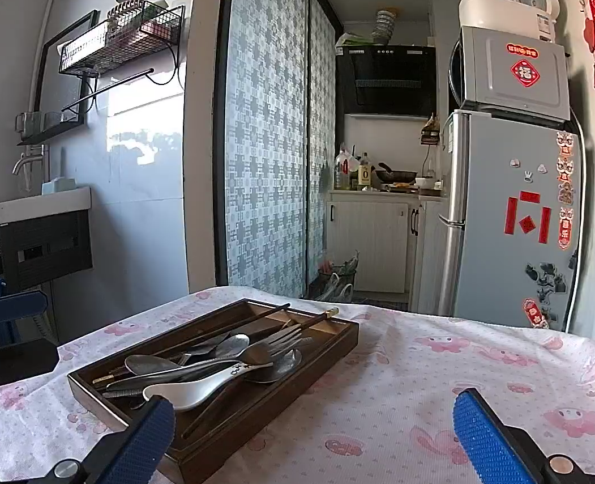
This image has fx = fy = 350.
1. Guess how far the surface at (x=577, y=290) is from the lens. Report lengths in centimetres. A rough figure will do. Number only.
78
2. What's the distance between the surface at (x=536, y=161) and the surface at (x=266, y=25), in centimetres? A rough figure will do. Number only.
116
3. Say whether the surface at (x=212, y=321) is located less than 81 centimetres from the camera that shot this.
Yes
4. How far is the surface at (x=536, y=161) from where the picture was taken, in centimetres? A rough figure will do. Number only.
75
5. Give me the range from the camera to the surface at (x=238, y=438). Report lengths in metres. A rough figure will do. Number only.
0.22
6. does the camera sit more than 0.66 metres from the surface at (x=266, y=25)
Yes
